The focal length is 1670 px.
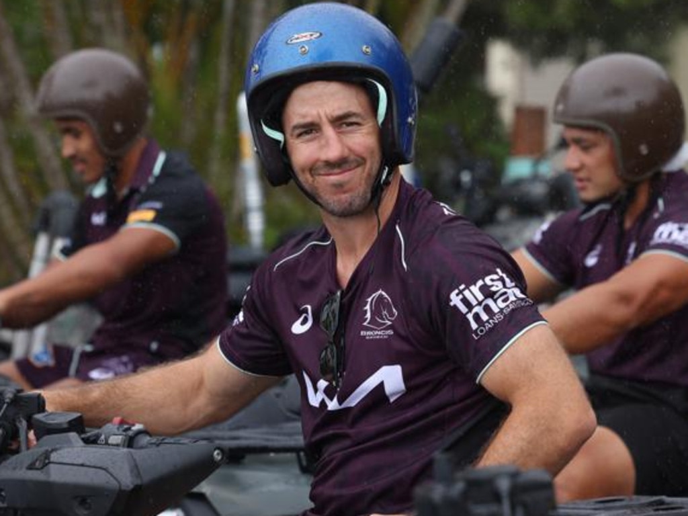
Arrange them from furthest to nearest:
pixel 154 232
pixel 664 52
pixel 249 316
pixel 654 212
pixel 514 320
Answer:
pixel 664 52 → pixel 154 232 → pixel 654 212 → pixel 249 316 → pixel 514 320

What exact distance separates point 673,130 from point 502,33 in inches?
406

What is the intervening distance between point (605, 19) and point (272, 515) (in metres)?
11.1

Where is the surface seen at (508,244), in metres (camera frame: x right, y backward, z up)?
(0.87, -8.77, 0.07)

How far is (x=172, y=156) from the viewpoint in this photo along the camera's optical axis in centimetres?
661

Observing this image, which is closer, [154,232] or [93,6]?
[154,232]

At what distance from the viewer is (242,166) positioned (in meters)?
11.3

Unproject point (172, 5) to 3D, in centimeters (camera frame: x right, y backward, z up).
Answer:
(-127, -1233, 187)

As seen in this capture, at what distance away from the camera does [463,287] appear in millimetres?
3328

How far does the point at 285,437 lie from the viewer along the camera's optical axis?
4.52 meters

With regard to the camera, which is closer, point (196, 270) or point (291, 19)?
point (291, 19)

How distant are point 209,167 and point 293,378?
7180mm

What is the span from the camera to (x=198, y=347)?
6.34m

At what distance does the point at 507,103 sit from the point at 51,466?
43.3 ft

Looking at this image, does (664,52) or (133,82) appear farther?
(664,52)

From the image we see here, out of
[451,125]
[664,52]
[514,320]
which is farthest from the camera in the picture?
[664,52]

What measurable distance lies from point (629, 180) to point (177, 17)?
763cm

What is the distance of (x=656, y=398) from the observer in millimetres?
4844

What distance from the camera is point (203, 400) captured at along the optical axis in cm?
414

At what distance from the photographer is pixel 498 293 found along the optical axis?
3.29 m

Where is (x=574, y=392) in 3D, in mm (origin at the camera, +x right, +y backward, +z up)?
(442, -3193, -258)

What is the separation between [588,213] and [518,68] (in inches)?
416

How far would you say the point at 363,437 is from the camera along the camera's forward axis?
3.54m
